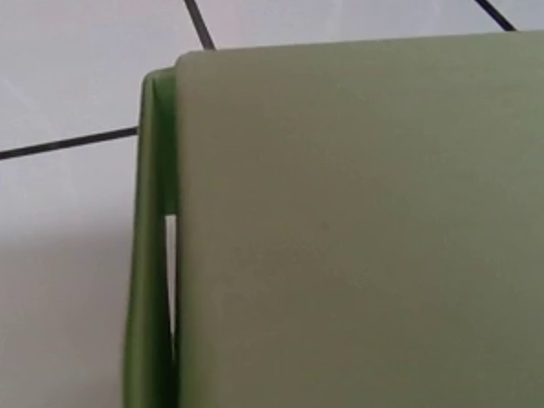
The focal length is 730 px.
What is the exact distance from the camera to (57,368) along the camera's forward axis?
0.515 ft

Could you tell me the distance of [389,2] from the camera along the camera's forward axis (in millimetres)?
268

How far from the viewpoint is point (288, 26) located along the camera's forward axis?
25.6 cm

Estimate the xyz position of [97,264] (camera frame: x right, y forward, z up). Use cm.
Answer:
(-4.4, 17.9, -1.5)

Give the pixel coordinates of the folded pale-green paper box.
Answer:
(469, 247)

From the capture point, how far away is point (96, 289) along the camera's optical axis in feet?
0.567

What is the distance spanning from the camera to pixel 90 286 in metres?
0.174

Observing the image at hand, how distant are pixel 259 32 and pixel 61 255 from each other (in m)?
0.115

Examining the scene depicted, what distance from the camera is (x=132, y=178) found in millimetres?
201

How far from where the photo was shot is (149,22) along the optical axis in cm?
25.8

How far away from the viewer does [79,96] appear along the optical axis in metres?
0.228

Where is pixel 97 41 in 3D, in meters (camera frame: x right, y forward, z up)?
(-0.062, 0.251, 0.058)
